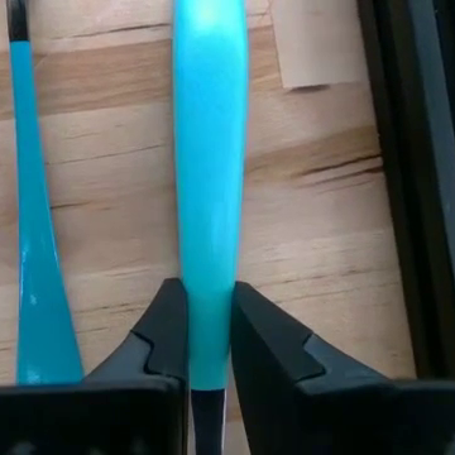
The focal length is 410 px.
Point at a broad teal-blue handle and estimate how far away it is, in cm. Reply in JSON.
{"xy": [211, 54], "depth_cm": 9.5}
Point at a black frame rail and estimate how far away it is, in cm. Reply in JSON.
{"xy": [425, 36], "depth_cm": 10.3}
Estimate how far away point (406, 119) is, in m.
0.110
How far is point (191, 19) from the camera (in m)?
0.096
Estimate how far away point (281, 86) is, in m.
0.116
